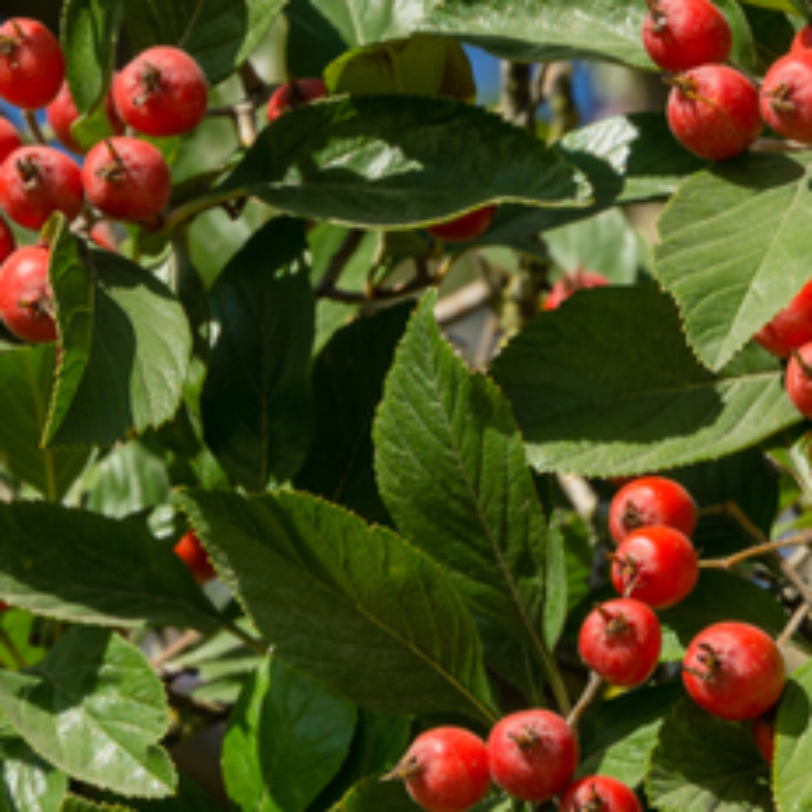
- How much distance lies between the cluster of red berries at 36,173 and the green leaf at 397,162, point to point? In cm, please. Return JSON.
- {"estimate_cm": 5.6}
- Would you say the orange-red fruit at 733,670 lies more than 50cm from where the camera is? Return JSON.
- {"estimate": false}
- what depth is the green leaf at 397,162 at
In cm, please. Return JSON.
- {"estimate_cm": 36.6}
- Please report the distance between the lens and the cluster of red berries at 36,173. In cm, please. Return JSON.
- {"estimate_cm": 35.8}
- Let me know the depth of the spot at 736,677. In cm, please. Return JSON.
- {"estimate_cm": 33.8}
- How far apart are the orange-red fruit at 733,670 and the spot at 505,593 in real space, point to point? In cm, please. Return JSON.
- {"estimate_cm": 4.1}
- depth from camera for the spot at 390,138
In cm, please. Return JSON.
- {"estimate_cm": 36.7}
